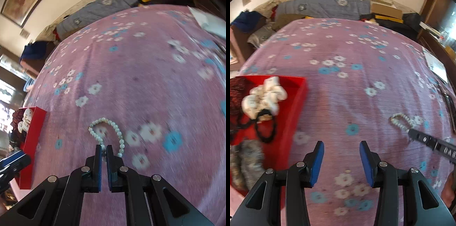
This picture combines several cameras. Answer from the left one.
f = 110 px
(1) Camera-wise, the spot at pixel (47, 48) or the red box near (34, 132), which is closer?
Solution: The red box near (34, 132).
(2) Give the depth of the spot at pixel (99, 132) relative to the camera.
Solution: 15.1 cm.
(3) I'd like the distance from the camera to the spot at pixel (147, 80).
Solution: 14.9 cm.
